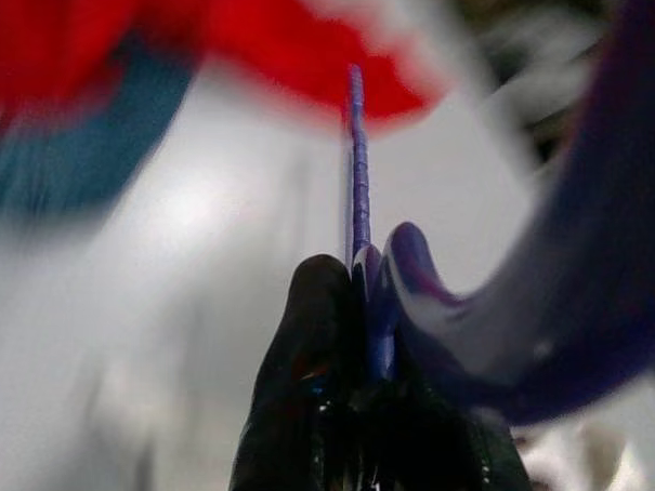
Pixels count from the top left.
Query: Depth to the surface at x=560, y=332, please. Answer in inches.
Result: Around 2.6 inches.
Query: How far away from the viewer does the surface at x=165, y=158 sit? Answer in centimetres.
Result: Around 28.4 centimetres.
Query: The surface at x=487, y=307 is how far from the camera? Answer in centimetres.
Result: Around 7.0 centimetres.
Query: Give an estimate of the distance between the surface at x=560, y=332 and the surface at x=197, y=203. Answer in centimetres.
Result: Around 25.1 centimetres.
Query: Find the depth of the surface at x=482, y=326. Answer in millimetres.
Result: Around 70 millimetres.
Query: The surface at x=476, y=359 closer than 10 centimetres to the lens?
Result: Yes.
